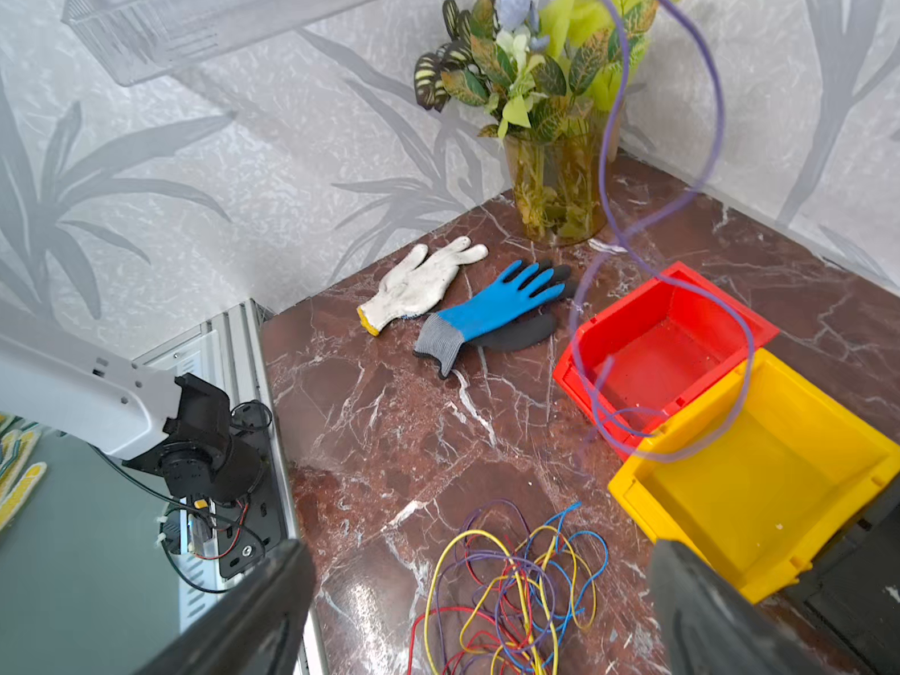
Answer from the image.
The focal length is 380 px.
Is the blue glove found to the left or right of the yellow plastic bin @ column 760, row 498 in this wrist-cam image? left
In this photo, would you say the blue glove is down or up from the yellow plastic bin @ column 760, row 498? up
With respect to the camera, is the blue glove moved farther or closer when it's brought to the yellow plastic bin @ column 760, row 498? closer
